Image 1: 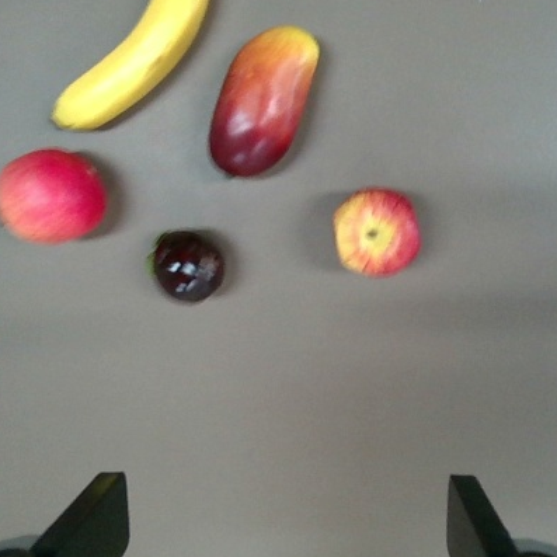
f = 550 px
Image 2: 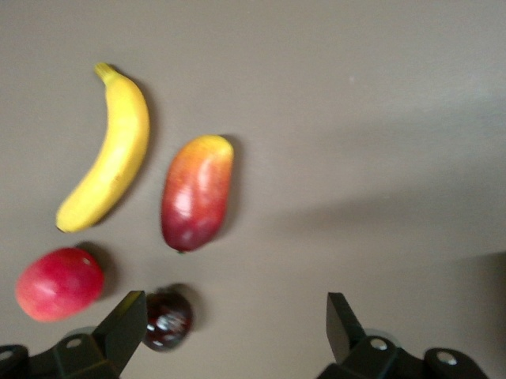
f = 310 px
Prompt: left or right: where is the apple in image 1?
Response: right

